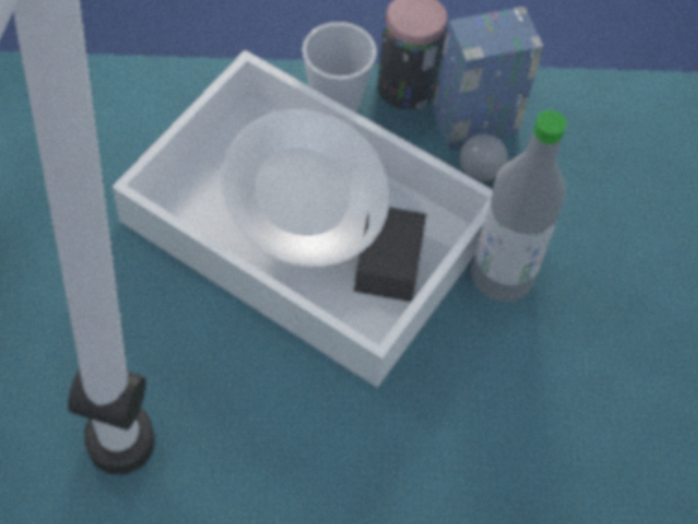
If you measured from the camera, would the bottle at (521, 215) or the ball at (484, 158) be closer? the bottle
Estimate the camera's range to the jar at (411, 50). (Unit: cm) 145 cm
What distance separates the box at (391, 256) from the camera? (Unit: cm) 139 cm
